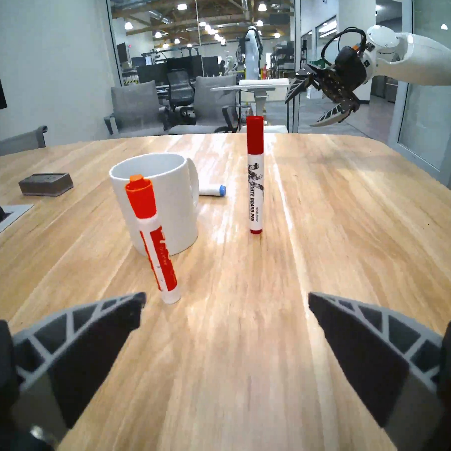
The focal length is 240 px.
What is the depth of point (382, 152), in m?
0.544
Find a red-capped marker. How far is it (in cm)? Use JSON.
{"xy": [255, 122], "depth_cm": 23.0}
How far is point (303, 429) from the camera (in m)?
0.130
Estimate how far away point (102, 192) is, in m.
0.444
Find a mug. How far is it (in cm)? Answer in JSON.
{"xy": [173, 174], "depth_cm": 23.4}
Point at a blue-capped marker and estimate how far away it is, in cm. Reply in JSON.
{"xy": [208, 189], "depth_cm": 38.7}
